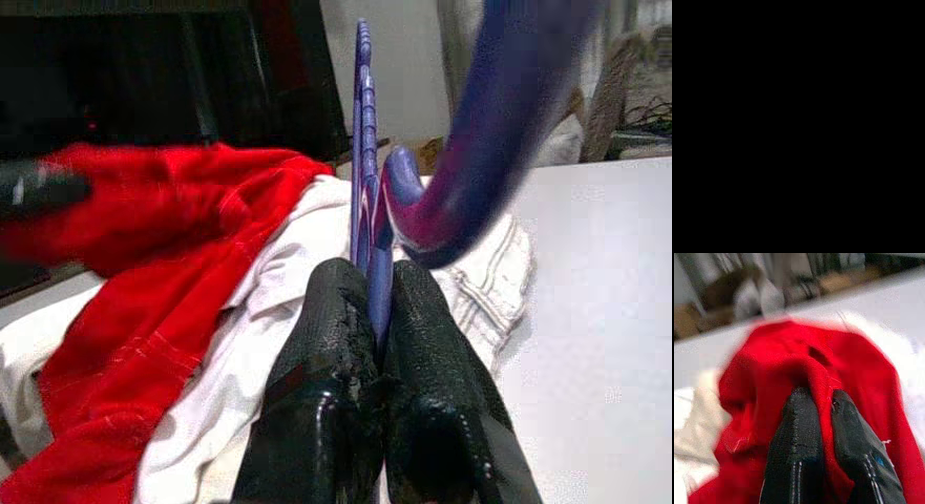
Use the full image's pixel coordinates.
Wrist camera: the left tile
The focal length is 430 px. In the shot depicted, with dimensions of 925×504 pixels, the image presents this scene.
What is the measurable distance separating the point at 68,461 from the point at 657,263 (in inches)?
18.07

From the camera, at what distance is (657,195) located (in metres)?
0.50

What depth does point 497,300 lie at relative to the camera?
0.31 metres

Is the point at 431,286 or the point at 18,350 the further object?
the point at 18,350

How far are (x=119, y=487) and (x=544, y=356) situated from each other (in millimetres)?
282

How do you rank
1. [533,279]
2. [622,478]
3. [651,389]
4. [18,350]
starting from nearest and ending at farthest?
1. [622,478]
2. [651,389]
3. [533,279]
4. [18,350]

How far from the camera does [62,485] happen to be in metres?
0.25

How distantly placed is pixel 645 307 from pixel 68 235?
42.0 cm

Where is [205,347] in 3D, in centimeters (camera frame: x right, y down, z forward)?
(-8.7, 6.8, 29.1)

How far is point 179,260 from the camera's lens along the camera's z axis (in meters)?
0.33

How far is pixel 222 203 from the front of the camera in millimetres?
344

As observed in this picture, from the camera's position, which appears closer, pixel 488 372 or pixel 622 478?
pixel 488 372

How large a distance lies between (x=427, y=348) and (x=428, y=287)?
1.6cm

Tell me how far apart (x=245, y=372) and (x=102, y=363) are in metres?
0.11

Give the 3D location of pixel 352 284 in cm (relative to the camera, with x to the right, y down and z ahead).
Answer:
(0.4, 0.7, 8.2)

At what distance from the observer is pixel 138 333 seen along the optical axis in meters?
0.30

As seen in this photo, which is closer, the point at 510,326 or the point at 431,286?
the point at 431,286

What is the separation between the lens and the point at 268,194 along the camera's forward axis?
1.131ft

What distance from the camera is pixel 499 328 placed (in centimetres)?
30.4

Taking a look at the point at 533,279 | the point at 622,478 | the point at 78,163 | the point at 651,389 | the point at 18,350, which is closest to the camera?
the point at 622,478

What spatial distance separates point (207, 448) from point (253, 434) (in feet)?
0.74

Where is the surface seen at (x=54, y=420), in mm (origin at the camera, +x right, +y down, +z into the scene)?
(-205, 128, 315)

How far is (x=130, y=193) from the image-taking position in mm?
316
